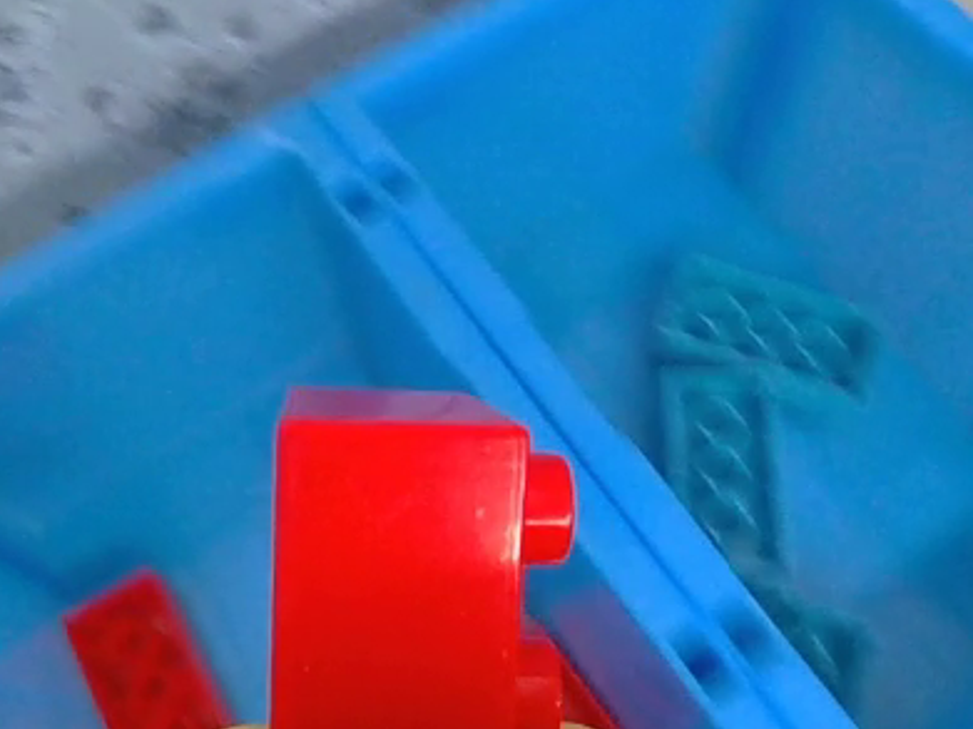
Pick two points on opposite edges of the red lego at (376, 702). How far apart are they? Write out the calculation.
Real span ≈ 2.2 cm
Opposite edges: (273, 700), (559, 707)
Span in the image = √((559 − 273)² + (707 − 700)²) = 286 px
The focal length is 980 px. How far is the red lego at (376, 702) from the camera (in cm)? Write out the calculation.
Depth = focal length × real span / span in the image = 980 × 2.2 / 286 = 7.5 cm
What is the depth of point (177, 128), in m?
0.362
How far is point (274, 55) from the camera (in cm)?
35.9
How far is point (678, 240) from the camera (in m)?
0.352
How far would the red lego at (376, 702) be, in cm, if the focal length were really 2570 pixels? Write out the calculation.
Depth = focal length × real span / span in the image = 2570 × 2.2 / 286 = 19.8 cm
